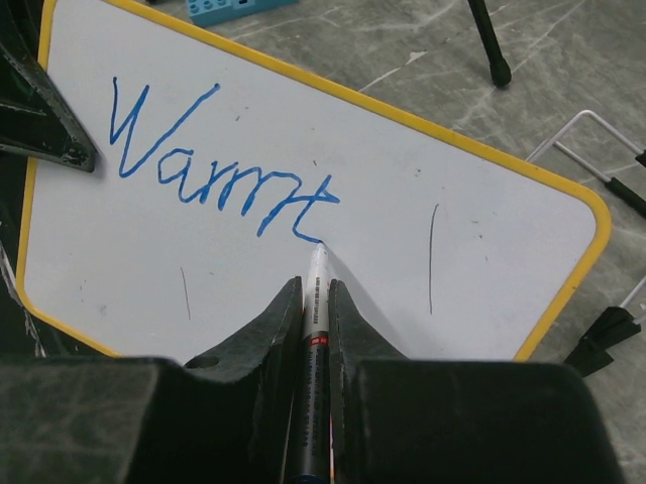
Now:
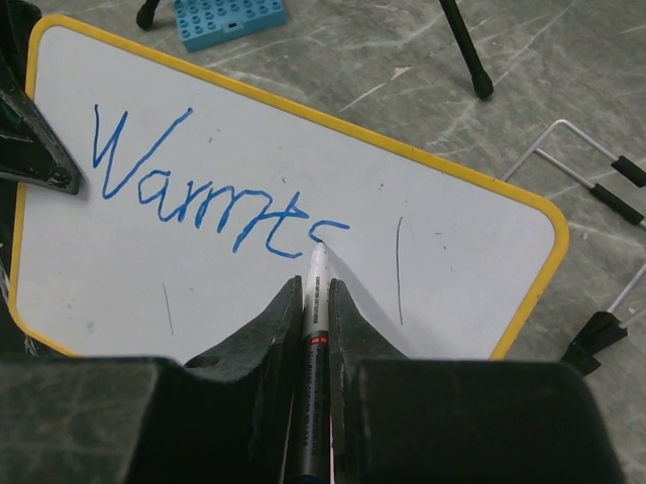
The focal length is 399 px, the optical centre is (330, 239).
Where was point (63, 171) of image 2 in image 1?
[78, 147]
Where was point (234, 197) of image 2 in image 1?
[261, 178]
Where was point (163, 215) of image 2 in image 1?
[183, 196]
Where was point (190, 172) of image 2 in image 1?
[214, 152]
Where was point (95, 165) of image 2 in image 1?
[112, 142]
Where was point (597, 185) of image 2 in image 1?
[613, 178]
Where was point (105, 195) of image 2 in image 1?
[122, 173]
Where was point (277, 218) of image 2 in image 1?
[305, 202]
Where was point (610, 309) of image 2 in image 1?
[622, 304]
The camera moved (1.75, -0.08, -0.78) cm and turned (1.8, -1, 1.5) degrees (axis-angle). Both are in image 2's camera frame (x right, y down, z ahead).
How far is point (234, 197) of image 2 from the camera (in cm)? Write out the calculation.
Same point in image 1: (261, 178)
Lens distortion: small
Corrected for the turn = (261, 178) rotated by (-1.8, 1, -1.5) degrees = (267, 193)
Parallax in x = 267 - 234 = 33 px
Pixels from centre = 267 - 330 = -63 px
Depth = (focal length * move right - pixels from centre * move ahead) / parallax = (399 * 1.75 - (-63) * (-0.78)) / 33 = (698.25 - 49.14) / 33 = 649.11 / 33 = 19.7 cm
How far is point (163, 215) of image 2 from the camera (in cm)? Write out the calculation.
Same point in image 1: (183, 196)
Lens distortion: small
Corrected for the turn = (183, 196) rotated by (-1.8, 1, -1.5) degrees = (190, 213)
Parallax in x = 190 - 163 = 27 px
Pixels from centre = 190 - 330 = -140 px
Depth = (focal length * move right - pixels from centre * move ahead) / parallax = (399 * 1.75 - (-140) * (-0.78)) / 27 = (698.25 - 109.2) / 27 = 589.05 / 27 = 21.8 cm
